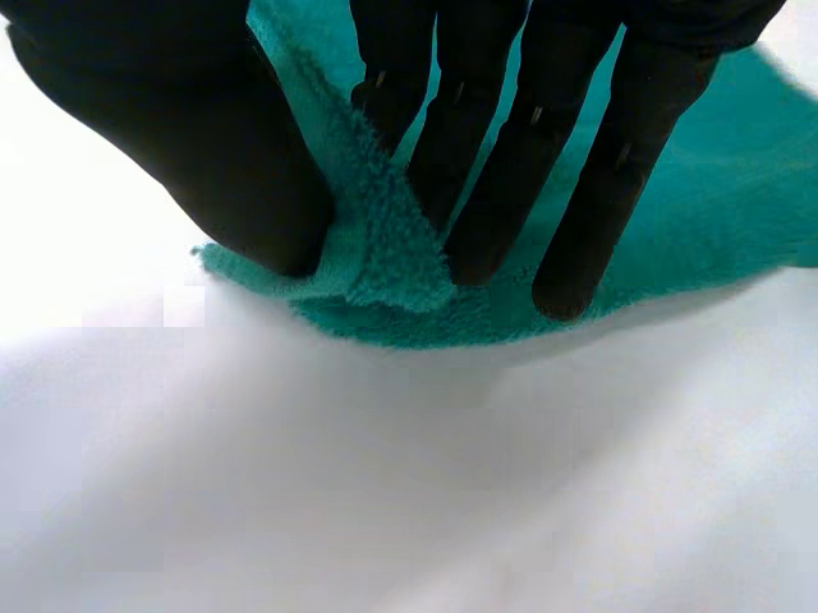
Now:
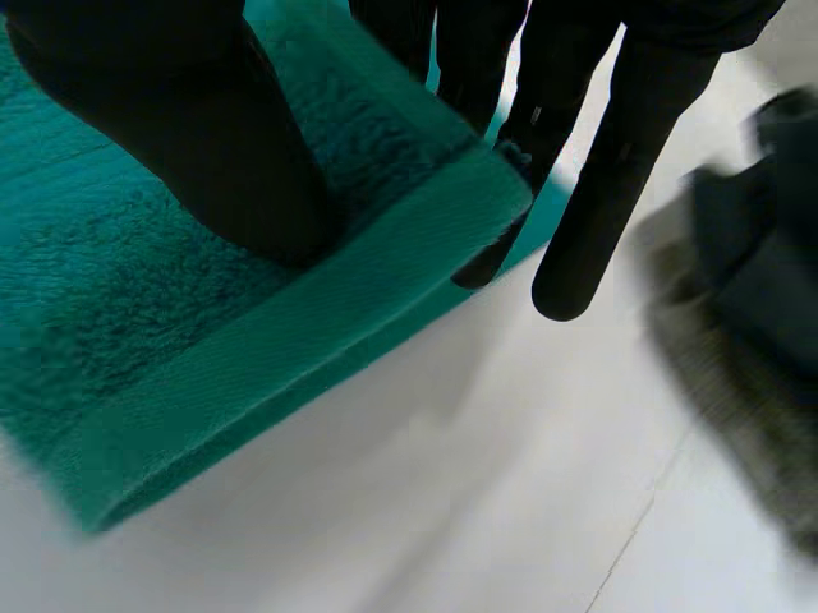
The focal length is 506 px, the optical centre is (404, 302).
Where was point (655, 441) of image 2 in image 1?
out of view
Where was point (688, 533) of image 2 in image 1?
out of view
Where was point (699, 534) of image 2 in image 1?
out of view
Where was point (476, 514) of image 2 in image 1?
out of view
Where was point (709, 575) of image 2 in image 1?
out of view
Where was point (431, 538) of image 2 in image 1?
out of view
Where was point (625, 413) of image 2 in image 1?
out of view
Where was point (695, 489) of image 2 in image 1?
out of view
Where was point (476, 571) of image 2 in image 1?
out of view
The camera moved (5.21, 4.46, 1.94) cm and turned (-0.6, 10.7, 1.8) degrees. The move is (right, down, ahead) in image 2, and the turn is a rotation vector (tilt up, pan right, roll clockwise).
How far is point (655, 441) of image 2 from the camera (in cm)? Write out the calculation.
In image 1: out of view, so can't triangulate
Estimated depth ≈ 23.2 cm
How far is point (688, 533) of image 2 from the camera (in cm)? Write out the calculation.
In image 1: out of view, so can't triangulate
Estimated depth ≈ 22.9 cm
